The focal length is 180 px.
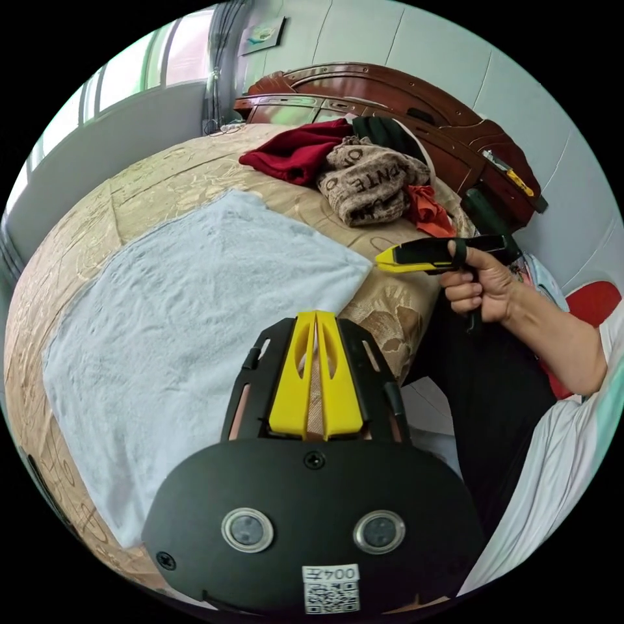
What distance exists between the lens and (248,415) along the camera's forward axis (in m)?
0.063

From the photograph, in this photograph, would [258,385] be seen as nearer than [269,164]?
Yes

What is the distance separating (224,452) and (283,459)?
19 millimetres

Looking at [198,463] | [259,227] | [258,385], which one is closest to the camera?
[198,463]

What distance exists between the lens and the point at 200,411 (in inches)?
5.71

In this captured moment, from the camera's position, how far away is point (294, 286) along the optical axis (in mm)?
216

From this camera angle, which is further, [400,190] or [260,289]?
[400,190]

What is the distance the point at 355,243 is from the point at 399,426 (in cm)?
29.4

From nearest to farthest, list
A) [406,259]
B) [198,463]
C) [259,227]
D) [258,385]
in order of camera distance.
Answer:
[198,463], [258,385], [406,259], [259,227]

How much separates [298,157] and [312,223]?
0.242 meters

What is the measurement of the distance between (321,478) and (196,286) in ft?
0.753

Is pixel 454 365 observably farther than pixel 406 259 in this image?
Yes

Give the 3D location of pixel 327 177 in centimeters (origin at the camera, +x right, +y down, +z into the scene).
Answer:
(2.7, -30.7, 33.0)

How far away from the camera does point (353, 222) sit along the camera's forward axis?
0.318m

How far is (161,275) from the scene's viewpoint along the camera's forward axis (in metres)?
0.194

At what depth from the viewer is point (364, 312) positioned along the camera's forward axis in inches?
8.74

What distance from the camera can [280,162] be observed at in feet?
1.247

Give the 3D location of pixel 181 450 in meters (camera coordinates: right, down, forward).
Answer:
(-0.132, 0.130, 0.122)

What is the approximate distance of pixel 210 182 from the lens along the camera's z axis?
0.359 metres

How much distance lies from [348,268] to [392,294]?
2.90 inches

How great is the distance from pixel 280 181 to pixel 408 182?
12.42 inches

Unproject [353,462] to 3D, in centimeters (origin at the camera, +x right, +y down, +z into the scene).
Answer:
(1.2, 4.4, 4.5)

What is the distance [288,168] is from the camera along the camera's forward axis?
35.6 centimetres
